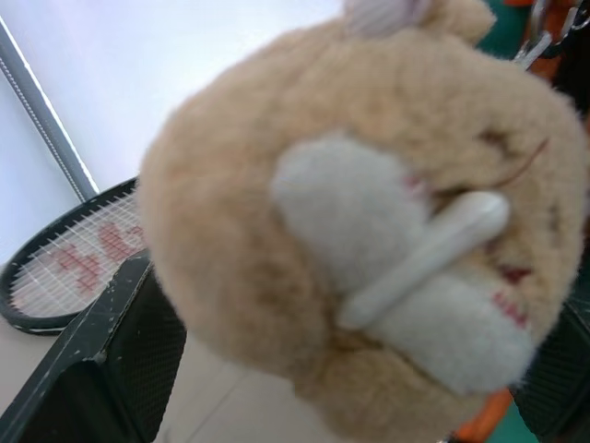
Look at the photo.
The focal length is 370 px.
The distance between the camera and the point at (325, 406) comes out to 6.2 cm.
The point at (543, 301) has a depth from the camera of 5.9 cm.
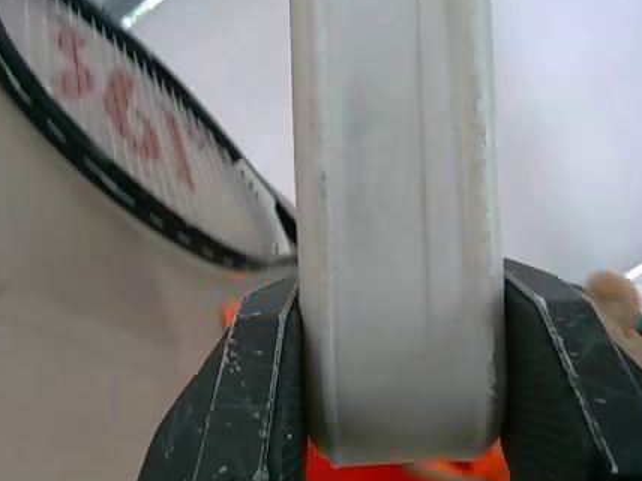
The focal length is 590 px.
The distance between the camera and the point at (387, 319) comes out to 8.2 cm.
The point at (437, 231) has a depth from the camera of 8.3 cm.
